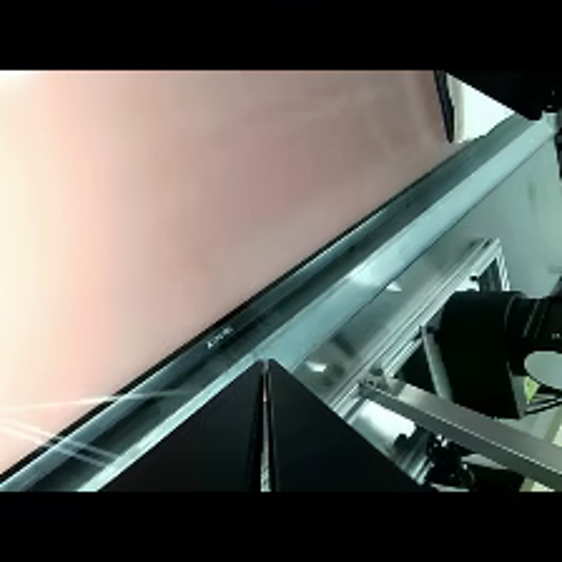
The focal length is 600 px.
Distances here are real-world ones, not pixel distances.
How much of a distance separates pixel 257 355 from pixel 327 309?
10.0 centimetres

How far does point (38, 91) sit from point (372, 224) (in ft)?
1.208

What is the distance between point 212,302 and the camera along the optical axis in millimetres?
468

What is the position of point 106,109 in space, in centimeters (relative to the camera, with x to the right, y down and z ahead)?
(-10.2, -12.0, 39.6)

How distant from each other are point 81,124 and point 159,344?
0.158m

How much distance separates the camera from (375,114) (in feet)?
2.053

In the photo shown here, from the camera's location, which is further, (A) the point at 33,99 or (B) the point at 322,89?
(B) the point at 322,89

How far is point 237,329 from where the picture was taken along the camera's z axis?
488mm

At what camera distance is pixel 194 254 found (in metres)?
0.453

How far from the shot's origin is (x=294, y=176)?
1.759 ft

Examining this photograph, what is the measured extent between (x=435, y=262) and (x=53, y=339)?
0.475 m

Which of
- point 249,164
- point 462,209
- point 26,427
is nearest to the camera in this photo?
point 26,427

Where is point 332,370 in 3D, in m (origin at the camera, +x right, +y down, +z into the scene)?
(0.065, 0.074, 0.559)

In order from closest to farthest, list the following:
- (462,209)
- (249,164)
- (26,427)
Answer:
(26,427) < (249,164) < (462,209)

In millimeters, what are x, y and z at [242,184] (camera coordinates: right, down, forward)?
(-16, -86, 489)

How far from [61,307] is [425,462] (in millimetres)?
444

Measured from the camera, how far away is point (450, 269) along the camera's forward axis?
723 millimetres

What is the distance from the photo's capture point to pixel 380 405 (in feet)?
1.746

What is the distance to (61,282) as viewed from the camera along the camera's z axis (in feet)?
1.229

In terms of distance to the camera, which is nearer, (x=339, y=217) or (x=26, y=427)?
(x=26, y=427)

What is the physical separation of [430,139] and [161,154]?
0.397m

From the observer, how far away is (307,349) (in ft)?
1.705
